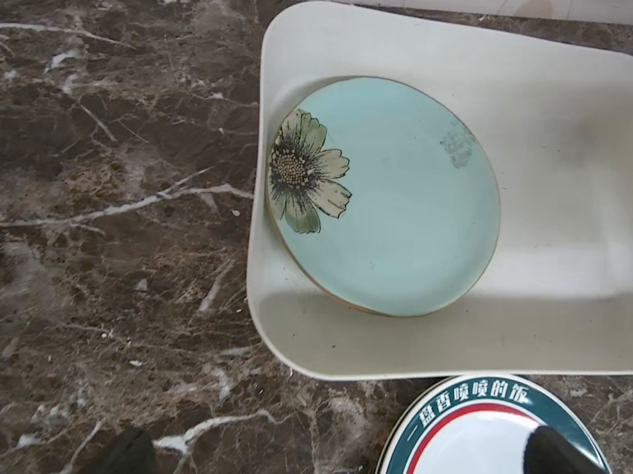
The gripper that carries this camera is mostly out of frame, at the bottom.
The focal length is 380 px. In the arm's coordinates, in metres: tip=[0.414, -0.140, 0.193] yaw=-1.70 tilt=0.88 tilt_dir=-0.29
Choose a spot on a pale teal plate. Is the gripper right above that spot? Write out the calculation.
Pale teal plate: at (381, 177)
Spot straight below the gripper: (283, 424)
Gap right in the picture ≈ 0.074 m
Gap up in the picture ≈ 0.179 m
Picture right, in the arm's axes = (cos(yaw), sin(yaw)) = (cos(-1.70), sin(-1.70)) = (-0.129, -0.992)
Picture up, in the arm's axes = (-sin(yaw), cos(yaw)) = (0.992, -0.129)
Move = gap right × picture right + gap up × picture up = 0.074 × (-0.129, -0.992) + 0.179 × (0.992, -0.129) = (0.168, -0.096) m
Target = tip + move = (0.414, -0.140) + (0.168, -0.096) = (0.582, -0.236) m
Length of the move = √(0.168² + (-0.096)²) = 0.193 m
Lined up (within 0.02 m)? 0.193 ≥ 0.02, so no
